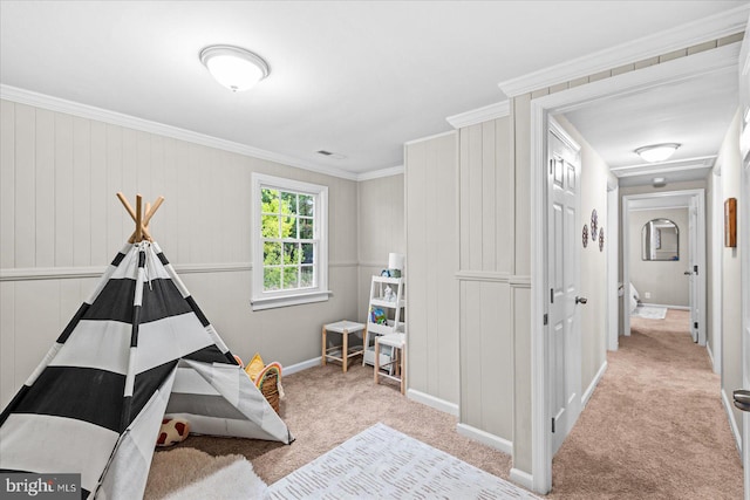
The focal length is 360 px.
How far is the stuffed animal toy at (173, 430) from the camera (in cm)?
259.6
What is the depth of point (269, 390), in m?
2.996
